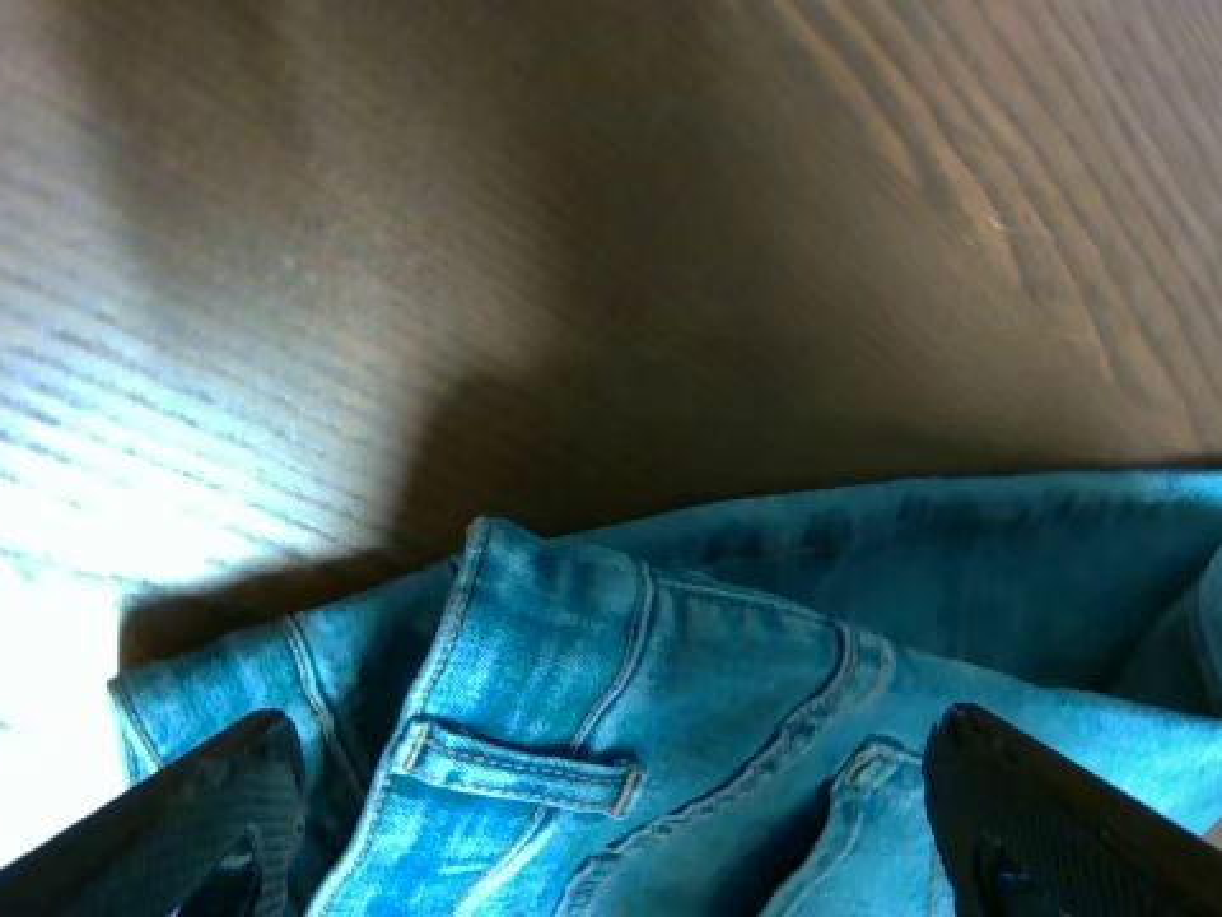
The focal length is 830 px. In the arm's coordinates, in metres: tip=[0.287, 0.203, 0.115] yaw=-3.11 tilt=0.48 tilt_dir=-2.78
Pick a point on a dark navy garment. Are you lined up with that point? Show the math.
Dark navy garment: pixel (614, 714)
Where the gripper would land: (386, 452)
Error right in the image ≈ 0.032 m
Error up in the image ≈ -0.044 m
Image right, in the arm's axes = (cos(yaw), sin(yaw)) = (cos(-3.11), sin(-3.11)) = (-1.000, -0.032)
Image up, in the arm's axes = (-sin(yaw), cos(yaw)) = (0.032, -1.000)
Move = error right × image right + error up × image up = 0.032 × (-1.000, -0.032) + (-0.044) × (0.032, -1.000) = (-0.033, 0.043) m
Target = tip + move = (0.287, 0.203) + (-0.033, 0.043) = (0.254, 0.246) m
Length of the move = √((-0.033)² + 0.043²) = 0.054 m
Lined up (within 0.02 m)? 0.054 ≥ 0.02, so no
